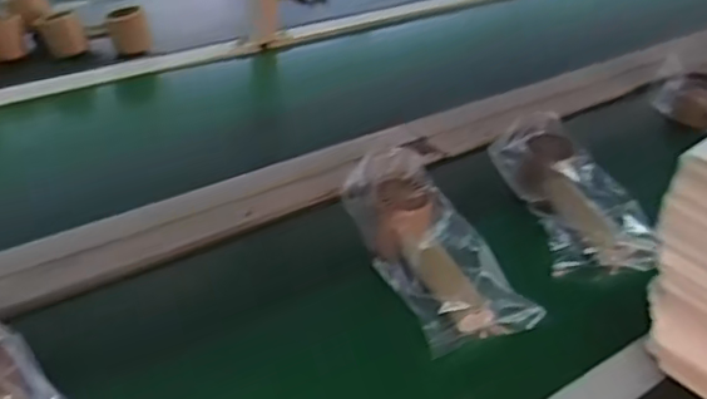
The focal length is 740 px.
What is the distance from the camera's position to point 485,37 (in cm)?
102.9

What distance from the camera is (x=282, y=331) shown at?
0.79 meters

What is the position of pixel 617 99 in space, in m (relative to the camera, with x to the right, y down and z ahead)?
(0.348, -0.132, 0.976)

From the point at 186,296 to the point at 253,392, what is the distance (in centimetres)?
12.6

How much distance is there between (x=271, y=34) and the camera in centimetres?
111.7

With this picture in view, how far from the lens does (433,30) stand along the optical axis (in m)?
1.07

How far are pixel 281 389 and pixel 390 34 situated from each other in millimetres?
566

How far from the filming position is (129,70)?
1.04 meters

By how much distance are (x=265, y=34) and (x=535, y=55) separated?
39.0cm

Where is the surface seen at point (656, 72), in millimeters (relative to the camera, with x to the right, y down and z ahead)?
(386, -162, 944)

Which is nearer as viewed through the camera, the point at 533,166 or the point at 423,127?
the point at 533,166

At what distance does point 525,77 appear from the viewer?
1.01m

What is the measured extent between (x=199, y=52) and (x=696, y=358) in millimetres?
797

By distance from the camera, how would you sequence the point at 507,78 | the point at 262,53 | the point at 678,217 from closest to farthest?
the point at 678,217 → the point at 507,78 → the point at 262,53

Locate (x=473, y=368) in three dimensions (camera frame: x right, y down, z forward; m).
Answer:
(0.113, 0.159, 0.696)

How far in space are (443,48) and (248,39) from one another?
0.943ft

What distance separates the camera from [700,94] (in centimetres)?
93.5

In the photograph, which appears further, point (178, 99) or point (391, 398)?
point (178, 99)

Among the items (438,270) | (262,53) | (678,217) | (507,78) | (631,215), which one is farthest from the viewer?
(262,53)

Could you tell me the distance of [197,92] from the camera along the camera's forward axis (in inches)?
45.64

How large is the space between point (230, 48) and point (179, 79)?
0.11 meters

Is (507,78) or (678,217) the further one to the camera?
(507,78)

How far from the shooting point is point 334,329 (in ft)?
2.51
